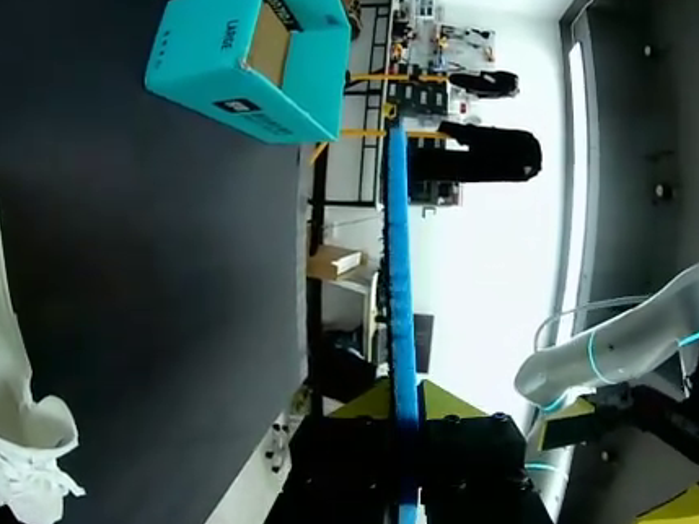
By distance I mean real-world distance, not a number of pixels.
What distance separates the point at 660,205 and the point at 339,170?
3.110 meters

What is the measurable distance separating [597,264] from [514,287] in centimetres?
84.1

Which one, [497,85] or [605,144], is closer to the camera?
[497,85]

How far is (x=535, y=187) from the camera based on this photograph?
2862mm

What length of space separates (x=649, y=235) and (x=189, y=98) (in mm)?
3547

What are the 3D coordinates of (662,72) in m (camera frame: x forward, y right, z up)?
(1.794, 2.786, 1.787)

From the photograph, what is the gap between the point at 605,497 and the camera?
88.57 inches

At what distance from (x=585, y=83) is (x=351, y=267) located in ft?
9.122

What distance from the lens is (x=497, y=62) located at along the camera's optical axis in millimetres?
2798

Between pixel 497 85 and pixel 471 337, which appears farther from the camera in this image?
pixel 471 337

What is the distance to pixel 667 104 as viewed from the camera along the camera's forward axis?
72.38 inches

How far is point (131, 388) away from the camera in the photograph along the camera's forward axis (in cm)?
35.5

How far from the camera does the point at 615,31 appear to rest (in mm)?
2079

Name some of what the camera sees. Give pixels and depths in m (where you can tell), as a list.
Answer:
- blue insole [398, 244]
- desk [155, 274]: 0.413 m

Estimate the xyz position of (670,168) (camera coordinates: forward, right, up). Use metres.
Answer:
(1.931, 2.747, 0.822)

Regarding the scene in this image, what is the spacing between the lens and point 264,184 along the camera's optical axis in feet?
2.372

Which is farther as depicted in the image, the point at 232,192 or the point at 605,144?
the point at 605,144

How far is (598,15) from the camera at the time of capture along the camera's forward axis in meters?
2.101
